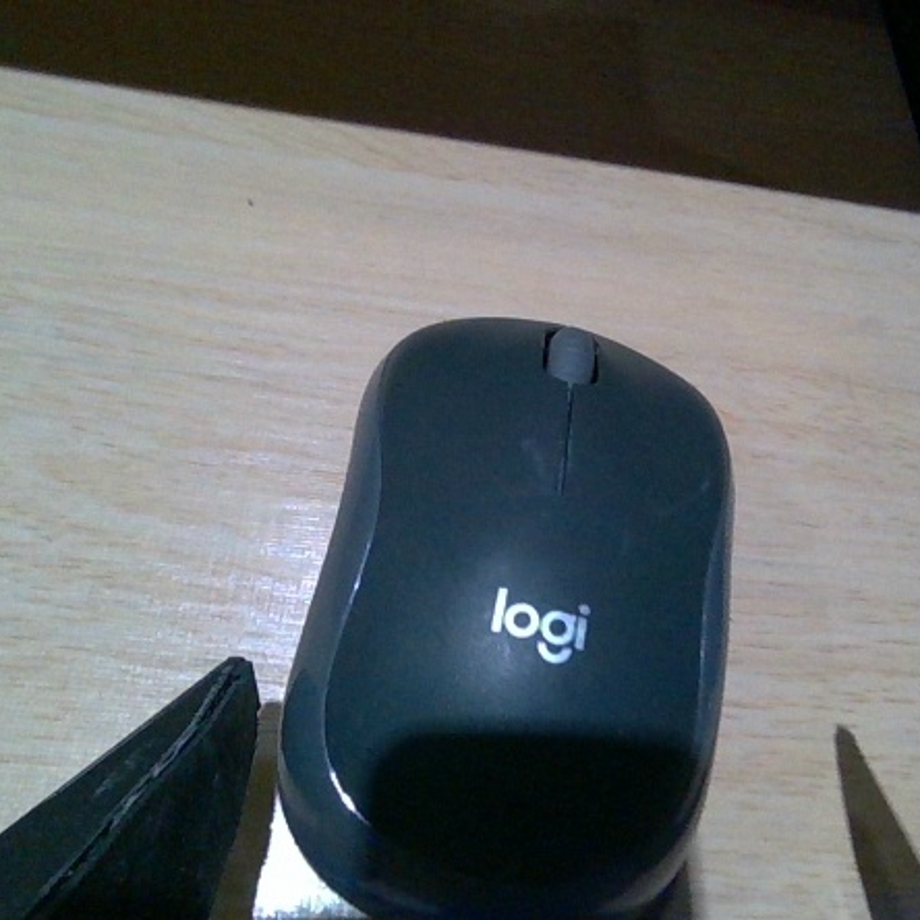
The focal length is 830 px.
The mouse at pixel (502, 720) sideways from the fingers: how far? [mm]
10 mm left
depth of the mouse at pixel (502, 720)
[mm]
91 mm
